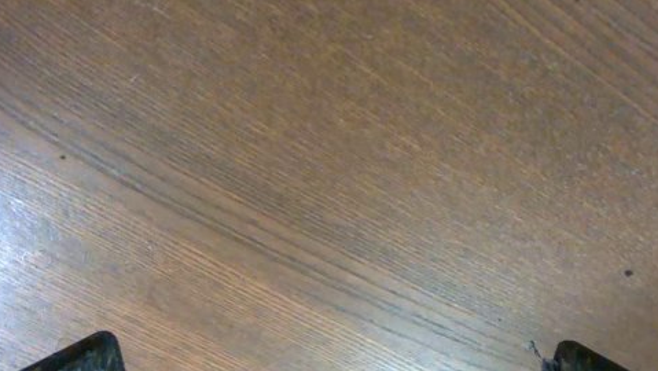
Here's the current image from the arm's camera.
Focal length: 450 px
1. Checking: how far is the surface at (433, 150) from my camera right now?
8.8 in.
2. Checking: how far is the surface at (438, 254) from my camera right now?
9.2 in.
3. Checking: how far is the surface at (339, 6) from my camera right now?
8.3 in.
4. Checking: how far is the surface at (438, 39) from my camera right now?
8.4 in.
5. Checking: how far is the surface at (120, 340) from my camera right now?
9.4 in.
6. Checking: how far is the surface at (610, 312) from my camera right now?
9.5 in.
